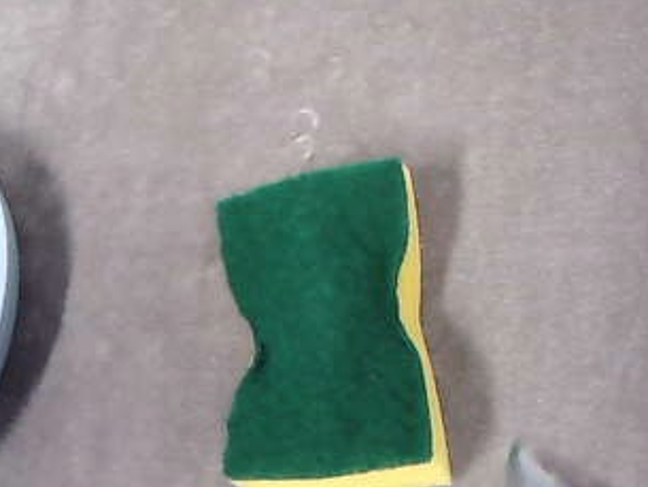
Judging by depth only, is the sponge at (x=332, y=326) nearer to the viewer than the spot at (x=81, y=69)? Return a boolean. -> true
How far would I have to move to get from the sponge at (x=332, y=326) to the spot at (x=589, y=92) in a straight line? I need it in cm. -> Somewhere around 11.9cm.
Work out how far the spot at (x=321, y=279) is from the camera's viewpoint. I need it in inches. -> Maybe 11.9in.
